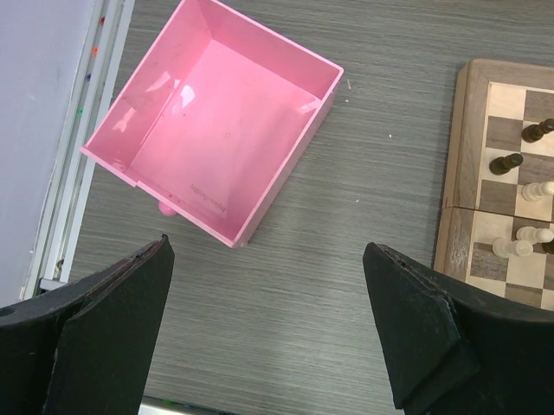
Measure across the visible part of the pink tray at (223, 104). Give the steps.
Actual size: about 16.6 cm
Edges: (159, 203), (267, 30)
Size in pixels = sqrt((267 - 159)^2 + (203 - 30)^2) = 204 px
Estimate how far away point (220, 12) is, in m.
0.288
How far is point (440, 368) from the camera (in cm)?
8.5
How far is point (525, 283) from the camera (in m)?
0.286
